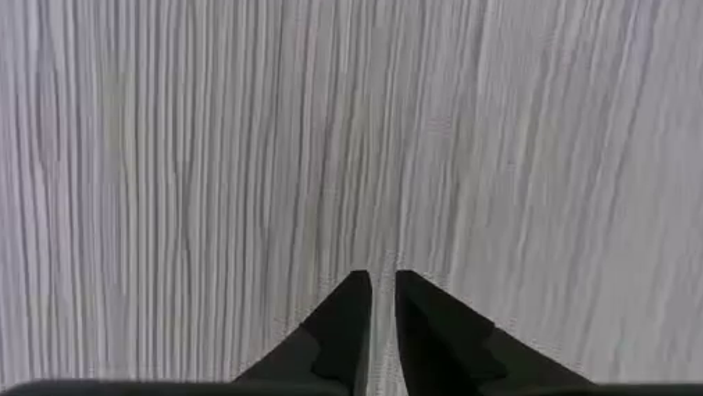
[INFO] the surface at (166,74) camera depth: 10.5 centimeters.
[INFO] the surface at (263,111) camera depth: 11.1 centimeters.
[INFO] the surface at (195,274) camera depth: 11.3 centimeters.
